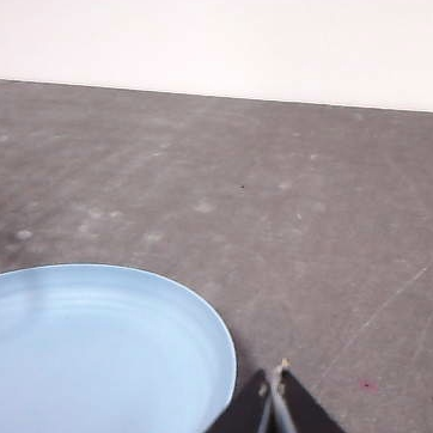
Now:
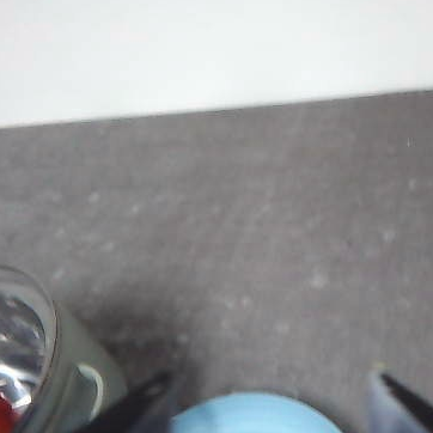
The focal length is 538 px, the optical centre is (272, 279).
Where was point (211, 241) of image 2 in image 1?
[87, 168]
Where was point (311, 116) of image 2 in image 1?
[220, 106]
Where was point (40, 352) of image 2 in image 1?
out of view
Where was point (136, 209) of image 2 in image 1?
[6, 138]
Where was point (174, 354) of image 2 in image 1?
[8, 246]
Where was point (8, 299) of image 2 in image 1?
out of view
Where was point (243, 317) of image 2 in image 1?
[107, 225]
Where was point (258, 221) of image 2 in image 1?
[146, 161]
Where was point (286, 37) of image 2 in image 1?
[208, 27]
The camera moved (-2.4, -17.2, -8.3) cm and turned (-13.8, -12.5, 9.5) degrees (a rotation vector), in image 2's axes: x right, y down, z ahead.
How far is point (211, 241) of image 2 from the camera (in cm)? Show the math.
In image 1: (87, 168)
Lens distortion: small
Without the rotation = (87, 168) rotated by (13.8, 12.5, -9.5) degrees = (176, 58)
Shift in y = 58 − 241 = -183 px
Pixels from centre = 58 − 279 = -221 px
Depth = (focal length × move down − pixels from centre × move ahead) / shift = (538 × (-17.2) − (-221) × (-8.3)) / (-183) = (-9253.6 − 1834.3) / (-183) = -11087.9 / (-183) = 60.6 cm
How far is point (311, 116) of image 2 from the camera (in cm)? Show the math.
In image 1: (220, 106)
Lens distortion: small
Without the rotation = (220, 106) rotated by (13.8, 12.5, -9.5) degrees = (296, -49)
Shift in y = -49 − 116 = -165 px
Pixels from centre = -49 − 279 = -328 px
Depth = (focal length × move down − pixels from centre × move ahead) / shift = (538 × (-17.2) − (-328) × (-8.3)) / (-165) = (-9253.6 − 2722.4) / (-165) = -11976 / (-165) = 72.6 cm
